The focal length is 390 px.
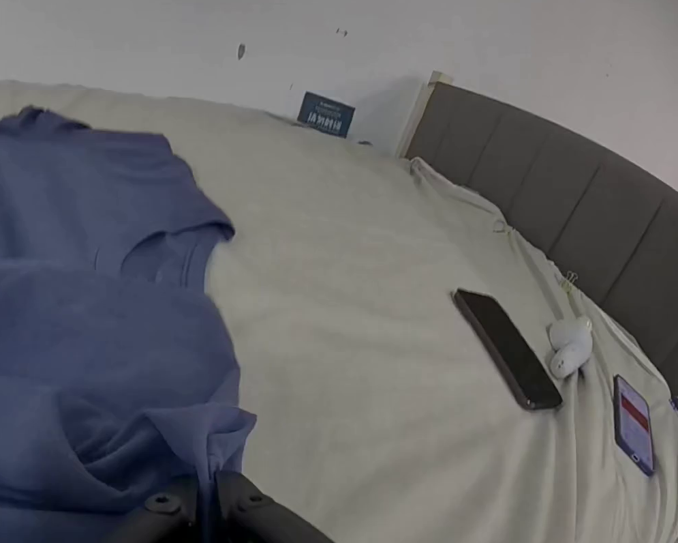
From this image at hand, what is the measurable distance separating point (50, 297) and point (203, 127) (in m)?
0.550

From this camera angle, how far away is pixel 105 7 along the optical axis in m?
0.751

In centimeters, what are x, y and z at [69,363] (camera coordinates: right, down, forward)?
(-12.7, 4.3, 14.9)

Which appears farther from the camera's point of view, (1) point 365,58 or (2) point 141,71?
(1) point 365,58

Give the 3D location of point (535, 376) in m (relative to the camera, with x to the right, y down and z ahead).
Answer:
(0.213, 0.100, 0.377)

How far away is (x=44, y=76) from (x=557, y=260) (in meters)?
1.309

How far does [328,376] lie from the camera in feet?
0.779

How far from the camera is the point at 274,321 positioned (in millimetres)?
257

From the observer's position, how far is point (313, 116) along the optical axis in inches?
46.47

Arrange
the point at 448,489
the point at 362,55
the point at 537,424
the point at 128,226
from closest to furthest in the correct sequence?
the point at 448,489
the point at 128,226
the point at 537,424
the point at 362,55

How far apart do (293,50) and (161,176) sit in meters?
0.885

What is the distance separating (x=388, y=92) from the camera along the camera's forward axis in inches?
48.71

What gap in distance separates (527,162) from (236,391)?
886mm

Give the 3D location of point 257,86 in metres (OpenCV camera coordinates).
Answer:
(-0.207, -0.549, 1.060)

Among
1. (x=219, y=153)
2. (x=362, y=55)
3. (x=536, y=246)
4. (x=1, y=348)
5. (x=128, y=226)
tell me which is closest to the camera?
(x=1, y=348)

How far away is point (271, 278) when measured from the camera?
0.299 meters

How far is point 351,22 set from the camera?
3.483 feet

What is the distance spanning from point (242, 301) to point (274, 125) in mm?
747

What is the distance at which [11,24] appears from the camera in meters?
0.638

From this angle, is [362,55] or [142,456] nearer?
[142,456]

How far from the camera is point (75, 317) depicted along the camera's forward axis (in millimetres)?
172

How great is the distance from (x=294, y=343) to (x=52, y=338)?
0.148m

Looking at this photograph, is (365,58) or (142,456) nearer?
(142,456)
